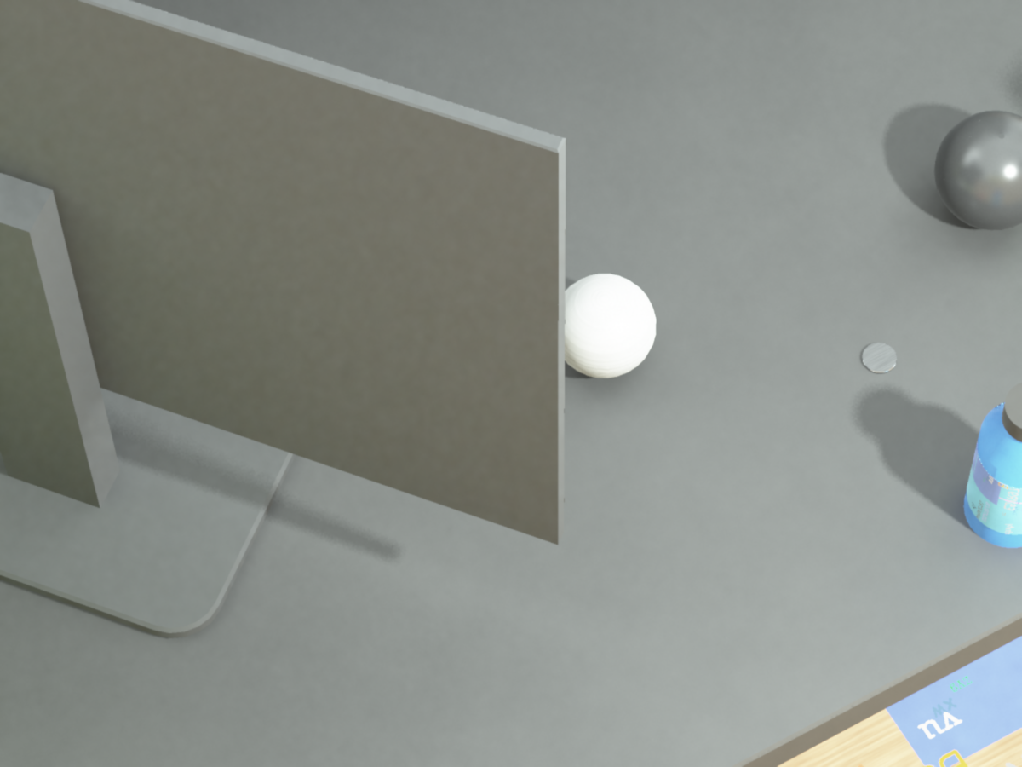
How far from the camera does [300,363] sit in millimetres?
1559

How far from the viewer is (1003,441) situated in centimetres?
165.0

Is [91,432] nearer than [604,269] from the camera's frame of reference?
Yes

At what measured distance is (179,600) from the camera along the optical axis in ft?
5.572

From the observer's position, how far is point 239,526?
5.644 feet

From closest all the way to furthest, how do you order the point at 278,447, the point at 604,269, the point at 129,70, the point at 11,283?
the point at 129,70, the point at 11,283, the point at 278,447, the point at 604,269

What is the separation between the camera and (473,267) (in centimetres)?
142.1

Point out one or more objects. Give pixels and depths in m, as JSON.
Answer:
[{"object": "ball", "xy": [983, 170], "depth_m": 1.771}]

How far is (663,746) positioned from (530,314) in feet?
1.056

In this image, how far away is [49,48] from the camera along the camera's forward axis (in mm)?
1403

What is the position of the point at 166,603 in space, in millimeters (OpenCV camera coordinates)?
(-181, 116, 1697)

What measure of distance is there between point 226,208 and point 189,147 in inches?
1.72

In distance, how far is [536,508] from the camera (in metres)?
1.592

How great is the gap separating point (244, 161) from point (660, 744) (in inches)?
16.60

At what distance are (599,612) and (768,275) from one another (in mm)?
231

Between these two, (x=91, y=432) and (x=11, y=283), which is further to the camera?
(x=91, y=432)

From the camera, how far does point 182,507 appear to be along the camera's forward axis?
172.6 centimetres

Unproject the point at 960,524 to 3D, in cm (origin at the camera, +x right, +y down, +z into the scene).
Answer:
(24.1, 7.5, 172.7)
